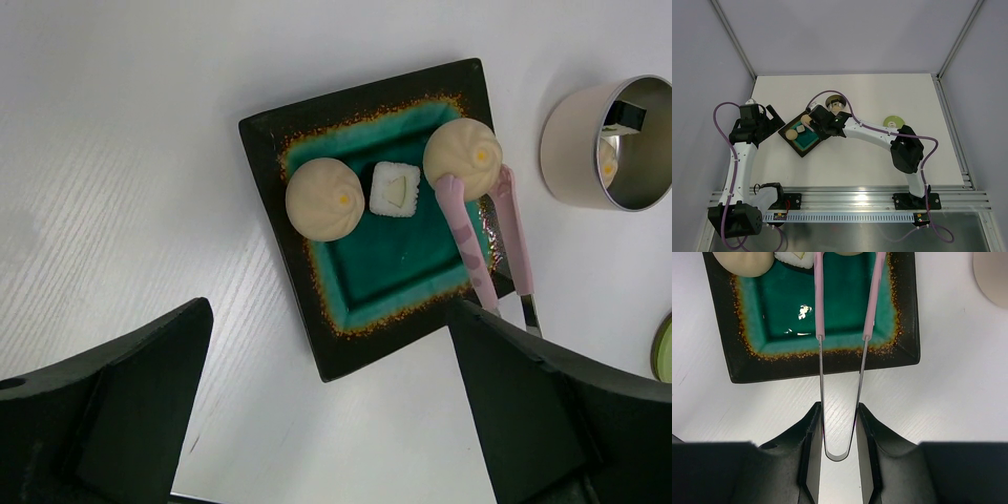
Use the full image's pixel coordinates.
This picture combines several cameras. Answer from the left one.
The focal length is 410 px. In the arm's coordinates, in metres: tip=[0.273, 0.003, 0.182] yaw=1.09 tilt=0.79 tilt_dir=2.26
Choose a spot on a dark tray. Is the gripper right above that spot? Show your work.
Dark tray: pixel (273, 136)
Where the gripper would land: (250, 247)
Gap right in the image ≈ 0.013 m
Gap up in the image ≈ 0.079 m
Image right, in the arm's axes = (cos(yaw), sin(yaw)) = (cos(1.09), sin(1.09)) = (0.462, 0.887)
Image up, in the arm's axes = (-sin(yaw), cos(yaw)) = (-0.887, 0.462)
Move = gap right * image right + gap up * image up = 0.013 * (0.462, 0.887) + 0.079 * (-0.887, 0.462) = (-0.064, 0.048) m
New position = tip + move = (0.273, 0.003) + (-0.064, 0.048) = (0.209, 0.051) m
Distance to move = sqrt((-0.064)^2 + 0.048^2) = 0.080 m
Lined up (within 0.02 m)? 0.080 >= 0.02, so no
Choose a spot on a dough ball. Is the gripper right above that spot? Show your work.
Dough ball: pixel (463, 158)
Where the gripper would land: (250, 247)
Gap right in the image ≈ 0.139 m
Gap up in the image ≈ 0.068 m
Image right, in the arm's axes = (cos(yaw), sin(yaw)) = (cos(1.09), sin(1.09)) = (0.462, 0.887)
Image up, in the arm's axes = (-sin(yaw), cos(yaw)) = (-0.887, 0.462)
Move = gap right * image right + gap up * image up = 0.139 * (0.462, 0.887) + 0.068 * (-0.887, 0.462) = (0.004, 0.155) m
New position = tip + move = (0.273, 0.003) + (0.004, 0.155) = (0.277, 0.158) m
Distance to move = sqrt(0.004^2 + 0.155^2) = 0.155 m
Lined up (within 0.02 m)? 0.155 >= 0.02, so no
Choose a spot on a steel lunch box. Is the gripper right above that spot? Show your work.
Steel lunch box: pixel (573, 147)
Where the gripper would land: (250, 247)
Gap right in the image ≈ 0.278 m
Gap up in the image ≈ 0.085 m
Image right, in the arm's axes = (cos(yaw), sin(yaw)) = (cos(1.09), sin(1.09)) = (0.462, 0.887)
Image up, in the arm's axes = (-sin(yaw), cos(yaw)) = (-0.887, 0.462)
Move = gap right * image right + gap up * image up = 0.278 * (0.462, 0.887) + 0.085 * (-0.887, 0.462) = (0.053, 0.286) m
New position = tip + move = (0.273, 0.003) + (0.053, 0.286) = (0.326, 0.289) m
Distance to move = sqrt(0.053^2 + 0.286^2) = 0.291 m
Lined up (within 0.02 m)? 0.291 >= 0.02, so no
